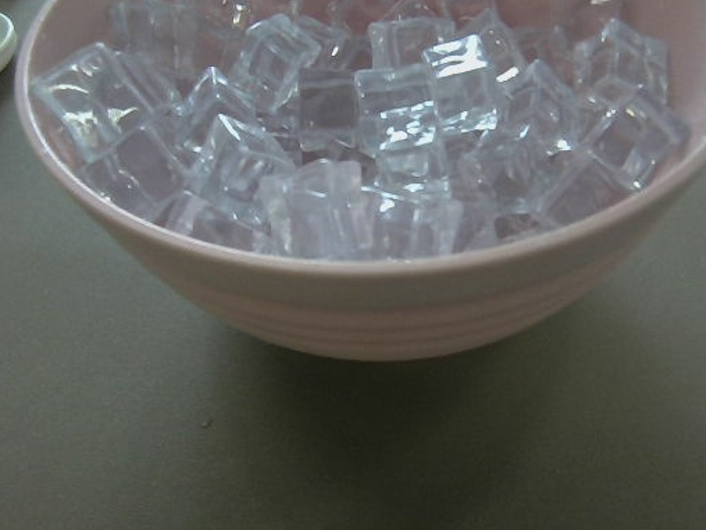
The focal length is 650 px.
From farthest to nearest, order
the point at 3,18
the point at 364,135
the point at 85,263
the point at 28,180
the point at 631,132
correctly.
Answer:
the point at 3,18
the point at 28,180
the point at 85,263
the point at 364,135
the point at 631,132

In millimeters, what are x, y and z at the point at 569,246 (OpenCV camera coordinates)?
(41, -3, 123)

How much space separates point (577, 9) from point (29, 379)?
0.233 meters

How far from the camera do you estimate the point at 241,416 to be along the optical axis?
0.694ft

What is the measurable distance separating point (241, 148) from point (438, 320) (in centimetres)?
8.4

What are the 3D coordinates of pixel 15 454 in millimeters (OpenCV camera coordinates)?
(-107, 60, 210)

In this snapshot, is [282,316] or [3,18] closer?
[282,316]

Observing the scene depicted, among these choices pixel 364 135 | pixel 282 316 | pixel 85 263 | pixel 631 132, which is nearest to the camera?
pixel 282 316

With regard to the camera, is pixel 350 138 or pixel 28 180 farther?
pixel 28 180

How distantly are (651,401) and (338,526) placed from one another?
0.106m

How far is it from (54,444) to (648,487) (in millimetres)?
184

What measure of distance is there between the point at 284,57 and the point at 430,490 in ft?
0.484

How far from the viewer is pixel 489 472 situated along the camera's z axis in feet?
0.638

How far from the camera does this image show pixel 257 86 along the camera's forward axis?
8.61 inches

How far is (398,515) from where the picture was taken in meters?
0.189

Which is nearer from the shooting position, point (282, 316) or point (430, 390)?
point (282, 316)

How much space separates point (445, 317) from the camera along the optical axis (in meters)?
0.137

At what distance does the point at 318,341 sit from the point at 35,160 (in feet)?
0.684

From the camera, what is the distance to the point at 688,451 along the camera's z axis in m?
0.193

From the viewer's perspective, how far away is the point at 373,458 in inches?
7.85

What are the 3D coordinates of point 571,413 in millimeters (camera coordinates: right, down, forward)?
(69, 47, 204)

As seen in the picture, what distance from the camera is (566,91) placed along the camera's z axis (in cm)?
20.8

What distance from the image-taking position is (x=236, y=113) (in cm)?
20.4
